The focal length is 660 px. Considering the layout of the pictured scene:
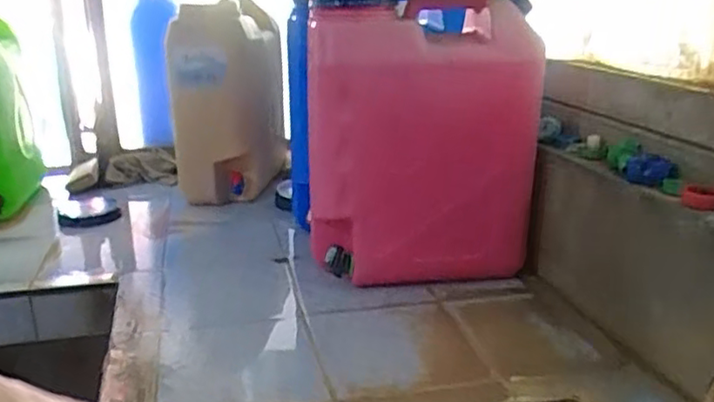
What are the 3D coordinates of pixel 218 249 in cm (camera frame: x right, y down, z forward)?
(-25.0, 8.9, 117.9)

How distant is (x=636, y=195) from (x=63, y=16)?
120.4 cm

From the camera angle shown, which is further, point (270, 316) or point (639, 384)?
point (270, 316)

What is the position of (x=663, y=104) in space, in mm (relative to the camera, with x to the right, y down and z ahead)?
(388, -123, 865)

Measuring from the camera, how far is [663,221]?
2.529ft

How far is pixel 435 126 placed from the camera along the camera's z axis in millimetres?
911

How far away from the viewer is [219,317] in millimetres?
924

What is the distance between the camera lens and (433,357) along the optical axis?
2.743 ft

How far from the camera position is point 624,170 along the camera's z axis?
86.0 cm

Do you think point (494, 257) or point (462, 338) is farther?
point (494, 257)

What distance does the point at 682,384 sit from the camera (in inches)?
29.82

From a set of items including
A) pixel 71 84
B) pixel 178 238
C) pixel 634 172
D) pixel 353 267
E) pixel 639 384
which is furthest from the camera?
pixel 71 84

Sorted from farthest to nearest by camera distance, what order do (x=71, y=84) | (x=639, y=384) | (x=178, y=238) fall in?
(x=71, y=84), (x=178, y=238), (x=639, y=384)

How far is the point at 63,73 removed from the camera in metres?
1.459

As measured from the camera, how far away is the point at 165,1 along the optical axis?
144.9 centimetres

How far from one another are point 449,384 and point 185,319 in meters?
0.382

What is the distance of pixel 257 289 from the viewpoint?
1017mm

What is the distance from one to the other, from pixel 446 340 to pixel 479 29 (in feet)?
1.427

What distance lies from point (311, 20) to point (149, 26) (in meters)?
0.746

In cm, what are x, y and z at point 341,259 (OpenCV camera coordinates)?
(-2.3, 8.8, 98.9)

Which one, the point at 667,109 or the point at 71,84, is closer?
the point at 667,109

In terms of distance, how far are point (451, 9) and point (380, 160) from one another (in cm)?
23.8

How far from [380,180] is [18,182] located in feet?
2.561
